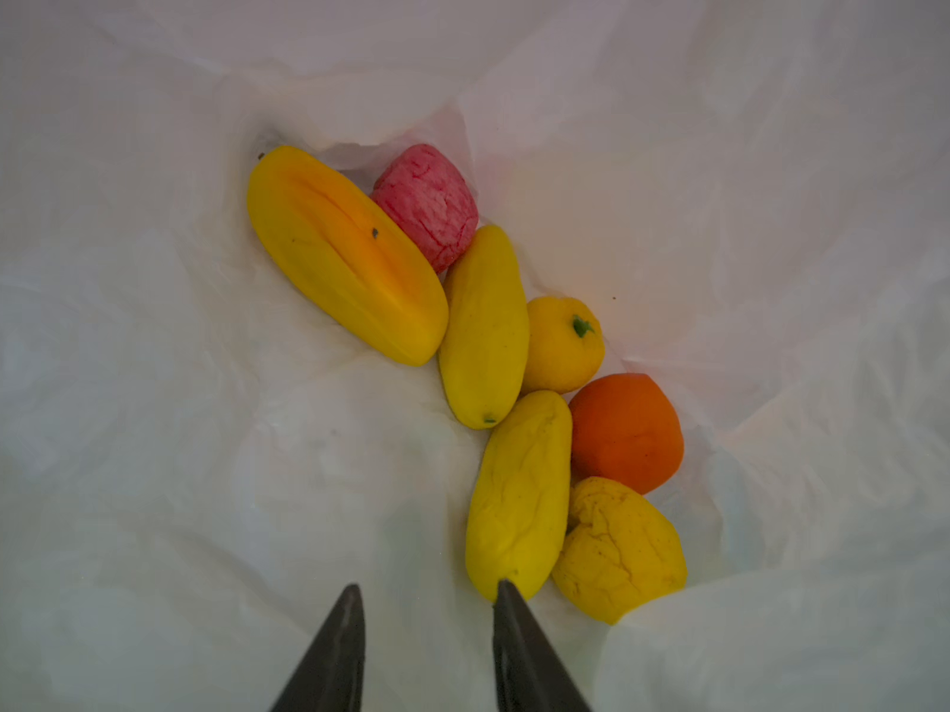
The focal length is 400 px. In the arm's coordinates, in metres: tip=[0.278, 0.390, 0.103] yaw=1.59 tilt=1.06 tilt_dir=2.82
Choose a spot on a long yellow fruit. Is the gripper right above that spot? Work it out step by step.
Long yellow fruit: pixel (521, 493)
Spot straight below the gripper: (315, 602)
Error right in the image ≈ 0.084 m
Error up in the image ≈ 0.044 m
Image right, in the arm's axes = (cos(yaw), sin(yaw)) = (cos(1.59), sin(1.59)) = (-0.019, 1.000)
Image up, in the arm's axes = (-sin(yaw), cos(yaw)) = (-1.000, -0.019)
Move = error right × image right + error up × image up = 0.084 × (-0.019, 1.000) + 0.044 × (-1.000, -0.019) = (-0.046, 0.083) m
New position = tip + move = (0.278, 0.390) + (-0.046, 0.083) = (0.232, 0.473) m
Length of the move = √((-0.046)² + 0.083²) = 0.095 m
Lined up (within 0.02 m)? 0.095 ≥ 0.02, so no
